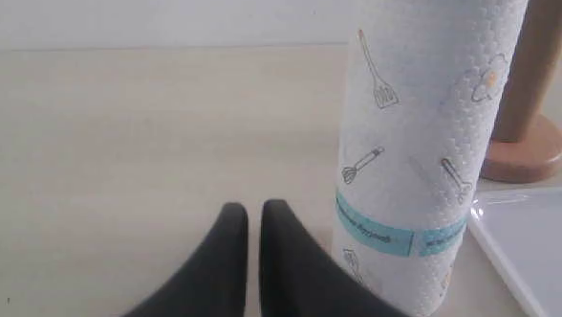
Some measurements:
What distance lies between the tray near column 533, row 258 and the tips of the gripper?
Roughly 30.8 centimeters

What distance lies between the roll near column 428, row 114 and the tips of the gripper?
Roughly 13.5 centimeters

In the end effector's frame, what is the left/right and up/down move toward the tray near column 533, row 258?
Right by 20.1 centimeters; down by 13.6 centimeters

